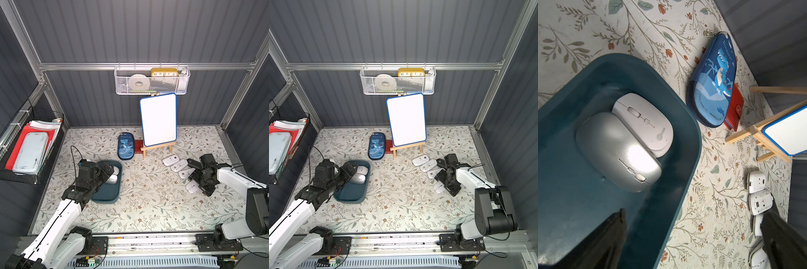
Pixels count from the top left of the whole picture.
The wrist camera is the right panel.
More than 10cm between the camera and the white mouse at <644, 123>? Yes
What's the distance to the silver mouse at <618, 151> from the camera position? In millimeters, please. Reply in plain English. The distance from the camera to the silver mouse at <618, 151> is 179mm.
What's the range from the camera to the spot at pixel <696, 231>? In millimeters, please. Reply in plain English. Along the camera's viewing axis, the spot at pixel <696, 231> is 290mm out.
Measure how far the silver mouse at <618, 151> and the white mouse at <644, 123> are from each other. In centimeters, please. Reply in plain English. Going straight from the silver mouse at <618, 151> to the white mouse at <644, 123> covers 5.0cm.
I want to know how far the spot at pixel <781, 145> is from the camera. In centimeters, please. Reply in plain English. The distance from the camera to the spot at pixel <781, 145> is 36.1cm.
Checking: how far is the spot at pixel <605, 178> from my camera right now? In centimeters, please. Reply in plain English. Seen from the camera, the spot at pixel <605, 178> lies at a depth of 20.4cm.
